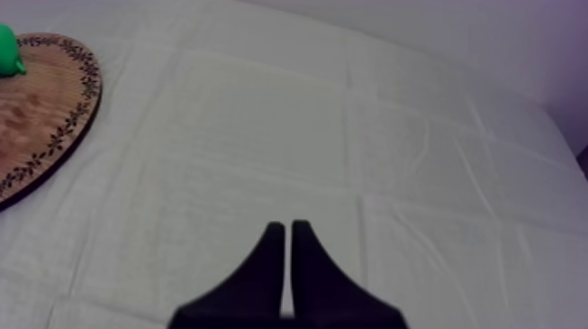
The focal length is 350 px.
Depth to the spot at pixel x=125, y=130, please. Approximately 33.7 cm
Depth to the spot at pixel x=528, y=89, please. Approximately 63.7 cm
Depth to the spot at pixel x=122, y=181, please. Approximately 29.6 cm
